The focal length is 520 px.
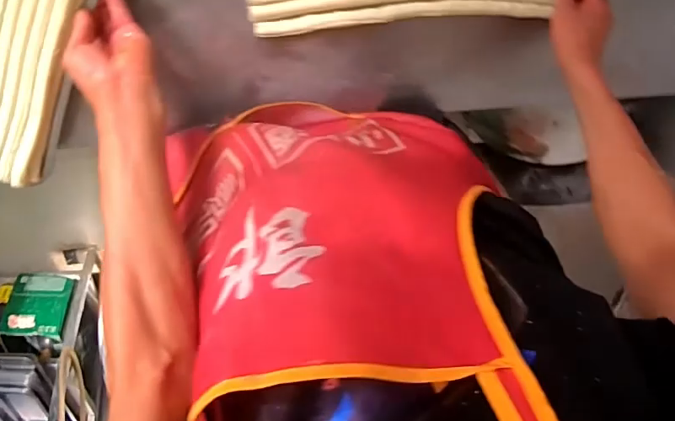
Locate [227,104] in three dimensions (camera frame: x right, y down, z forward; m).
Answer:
(-0.133, -0.124, 0.600)

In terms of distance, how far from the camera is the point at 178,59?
1.851 feet

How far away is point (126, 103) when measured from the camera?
0.40 m

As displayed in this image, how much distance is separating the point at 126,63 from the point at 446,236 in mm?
306

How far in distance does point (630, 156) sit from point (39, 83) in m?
0.60

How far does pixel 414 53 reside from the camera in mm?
603

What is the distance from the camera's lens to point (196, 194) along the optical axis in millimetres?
489

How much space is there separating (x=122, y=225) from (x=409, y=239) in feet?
0.77

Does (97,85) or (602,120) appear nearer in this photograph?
(97,85)

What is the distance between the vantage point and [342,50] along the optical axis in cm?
57.8

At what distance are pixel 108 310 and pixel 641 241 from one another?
1.500 ft

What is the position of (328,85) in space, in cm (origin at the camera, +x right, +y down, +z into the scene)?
(-1.1, -14.8, 60.3)

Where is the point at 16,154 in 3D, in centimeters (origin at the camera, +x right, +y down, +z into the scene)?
(-36.2, -5.1, 49.8)

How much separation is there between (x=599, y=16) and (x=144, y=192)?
1.728ft

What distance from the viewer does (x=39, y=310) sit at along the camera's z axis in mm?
1298

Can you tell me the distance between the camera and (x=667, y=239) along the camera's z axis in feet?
1.28

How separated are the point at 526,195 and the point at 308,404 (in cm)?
79.5

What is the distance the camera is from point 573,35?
1.685 ft

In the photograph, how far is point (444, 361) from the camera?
219mm
